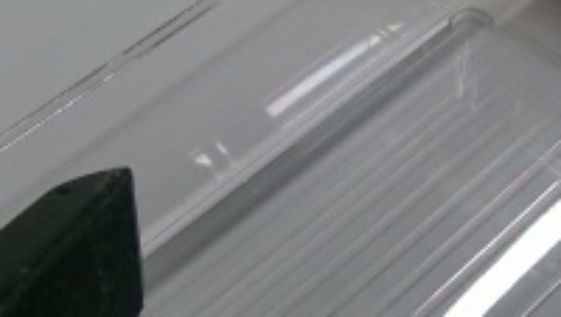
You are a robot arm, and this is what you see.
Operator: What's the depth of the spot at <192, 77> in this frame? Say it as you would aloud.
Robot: twenty-six centimetres
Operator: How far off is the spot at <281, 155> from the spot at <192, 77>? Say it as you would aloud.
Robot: six centimetres
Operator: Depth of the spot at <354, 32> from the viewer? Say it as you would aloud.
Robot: twenty-five centimetres
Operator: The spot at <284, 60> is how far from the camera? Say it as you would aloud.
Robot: twenty-five centimetres
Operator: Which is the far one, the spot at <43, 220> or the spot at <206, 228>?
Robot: the spot at <206, 228>
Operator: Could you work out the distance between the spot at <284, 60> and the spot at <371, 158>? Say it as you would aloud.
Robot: six centimetres
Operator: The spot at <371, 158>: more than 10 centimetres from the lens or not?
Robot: yes
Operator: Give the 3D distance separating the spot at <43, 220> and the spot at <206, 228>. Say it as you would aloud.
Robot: fourteen centimetres
